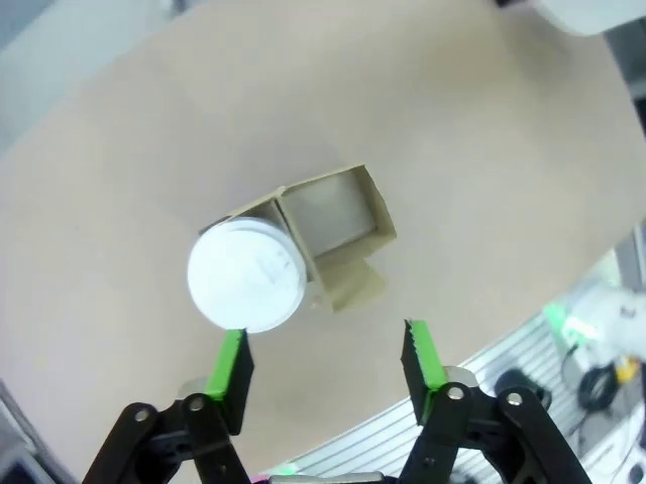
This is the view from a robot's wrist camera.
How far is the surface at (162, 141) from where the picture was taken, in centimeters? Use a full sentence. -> The distance from the camera to the surface at (162, 141) is 40.3 centimeters.
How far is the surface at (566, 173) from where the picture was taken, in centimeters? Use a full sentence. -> The distance from the camera to the surface at (566, 173) is 46.2 centimeters.
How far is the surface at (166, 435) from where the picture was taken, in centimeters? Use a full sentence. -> The distance from the camera to the surface at (166, 435) is 9.0 centimeters.
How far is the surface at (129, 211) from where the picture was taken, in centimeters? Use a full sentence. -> The distance from the camera to the surface at (129, 211) is 40.9 centimeters.
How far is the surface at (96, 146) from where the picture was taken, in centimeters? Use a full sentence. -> The distance from the camera to the surface at (96, 146) is 39.3 centimeters.
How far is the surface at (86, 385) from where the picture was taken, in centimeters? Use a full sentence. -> The distance from the camera to the surface at (86, 385) is 42.9 centimeters.
